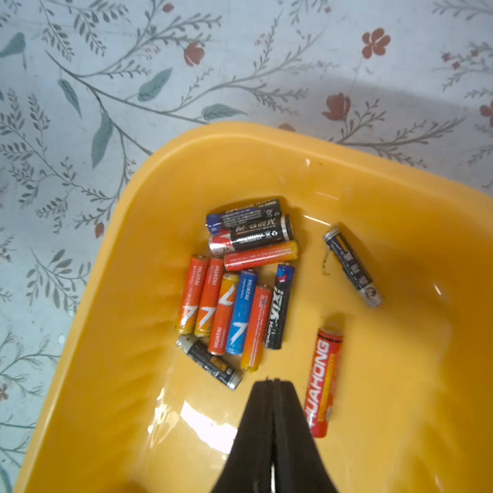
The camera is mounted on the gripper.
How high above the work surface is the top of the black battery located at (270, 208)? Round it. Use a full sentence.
The top of the black battery located at (270, 208) is 0.02 metres above the work surface.

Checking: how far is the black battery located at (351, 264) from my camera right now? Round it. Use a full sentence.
The black battery located at (351, 264) lies at roughly 0.15 metres from the camera.

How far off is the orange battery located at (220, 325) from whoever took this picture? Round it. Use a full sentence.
The estimated depth of the orange battery located at (220, 325) from the camera is 0.16 metres.

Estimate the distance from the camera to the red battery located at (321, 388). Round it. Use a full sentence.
Along the camera's viewing axis, the red battery located at (321, 388) is 0.14 metres out.

